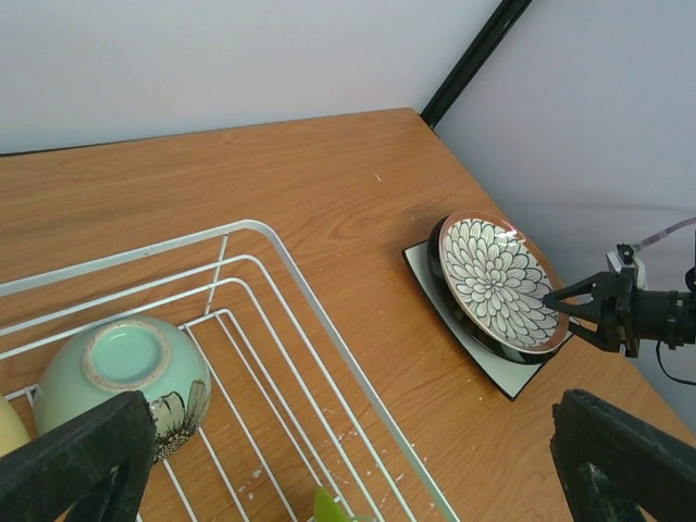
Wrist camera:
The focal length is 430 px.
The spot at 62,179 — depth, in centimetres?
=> 40.5 centimetres.
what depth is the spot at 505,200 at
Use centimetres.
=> 78.7 centimetres.
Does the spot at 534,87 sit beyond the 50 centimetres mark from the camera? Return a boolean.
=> True
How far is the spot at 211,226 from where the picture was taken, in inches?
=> 17.8 inches.
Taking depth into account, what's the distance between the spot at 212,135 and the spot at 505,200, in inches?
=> 21.0 inches.
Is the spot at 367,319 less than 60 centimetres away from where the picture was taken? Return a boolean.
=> True
